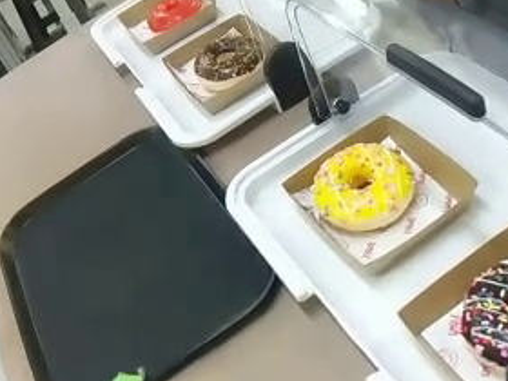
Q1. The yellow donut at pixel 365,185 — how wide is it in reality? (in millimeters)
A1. 92 millimeters

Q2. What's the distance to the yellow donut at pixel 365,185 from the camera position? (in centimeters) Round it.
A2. 60 centimeters

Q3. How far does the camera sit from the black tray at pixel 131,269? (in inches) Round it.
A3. 26 inches

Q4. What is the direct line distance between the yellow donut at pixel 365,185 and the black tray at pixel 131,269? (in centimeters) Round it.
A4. 25 centimeters

